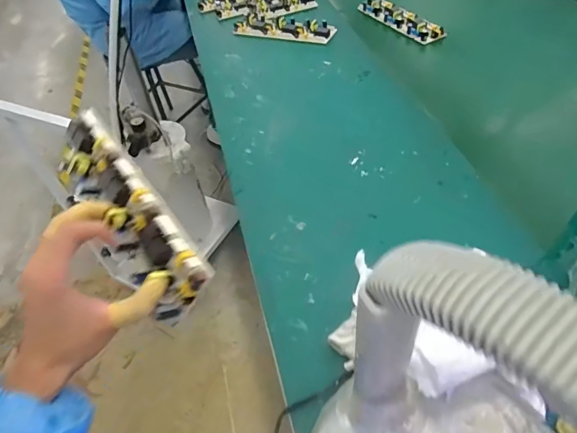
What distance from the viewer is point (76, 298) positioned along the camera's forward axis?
0.341m

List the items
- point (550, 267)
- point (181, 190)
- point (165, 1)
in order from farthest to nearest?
point (165, 1) → point (181, 190) → point (550, 267)

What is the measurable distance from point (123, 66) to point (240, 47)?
0.305 meters

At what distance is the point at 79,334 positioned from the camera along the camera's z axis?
346 mm

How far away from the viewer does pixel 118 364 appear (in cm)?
137.0

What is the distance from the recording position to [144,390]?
4.274ft

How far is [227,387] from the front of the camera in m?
1.244

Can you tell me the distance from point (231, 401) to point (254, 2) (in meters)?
1.070

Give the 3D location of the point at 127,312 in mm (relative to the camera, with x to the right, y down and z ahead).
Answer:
(-129, 77, 357)

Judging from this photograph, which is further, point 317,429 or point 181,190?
point 181,190

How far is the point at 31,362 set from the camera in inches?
13.45

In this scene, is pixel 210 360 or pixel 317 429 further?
pixel 210 360

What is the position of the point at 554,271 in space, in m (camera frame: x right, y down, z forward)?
(0.261, 0.054, 0.435)

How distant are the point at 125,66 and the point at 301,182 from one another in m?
0.661

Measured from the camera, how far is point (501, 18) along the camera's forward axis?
55.73 inches

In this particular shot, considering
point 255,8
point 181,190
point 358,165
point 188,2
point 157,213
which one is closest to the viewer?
point 157,213

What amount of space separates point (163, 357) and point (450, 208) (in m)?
1.070

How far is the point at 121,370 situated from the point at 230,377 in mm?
359

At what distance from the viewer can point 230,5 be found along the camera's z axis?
116.2 centimetres

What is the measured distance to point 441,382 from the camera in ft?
1.198

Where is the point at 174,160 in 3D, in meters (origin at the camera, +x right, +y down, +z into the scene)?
(-0.323, -0.160, 1.265)

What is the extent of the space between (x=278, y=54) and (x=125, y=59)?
0.393 metres

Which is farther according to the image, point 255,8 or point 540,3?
point 540,3
